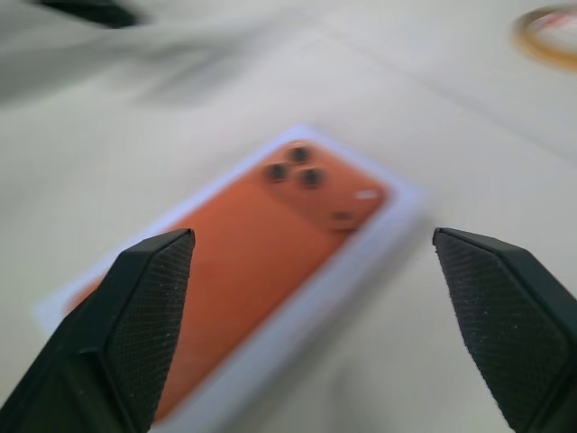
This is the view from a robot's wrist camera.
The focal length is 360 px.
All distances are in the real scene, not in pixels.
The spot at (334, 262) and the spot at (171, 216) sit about 112 mm from each other.
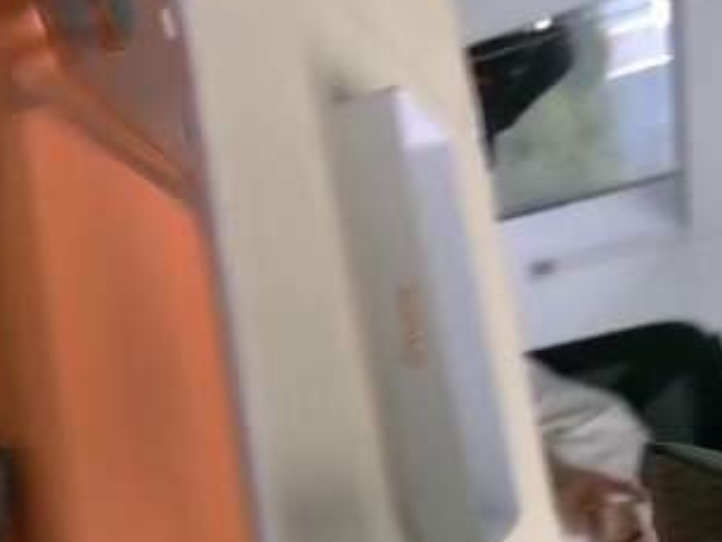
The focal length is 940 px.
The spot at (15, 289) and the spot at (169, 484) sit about 43 mm from each other.
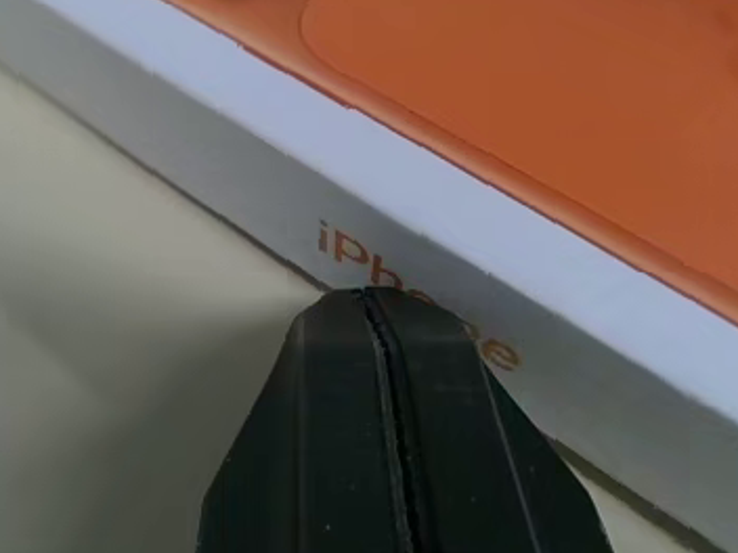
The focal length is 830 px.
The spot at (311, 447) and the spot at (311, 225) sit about 36 mm from each other.
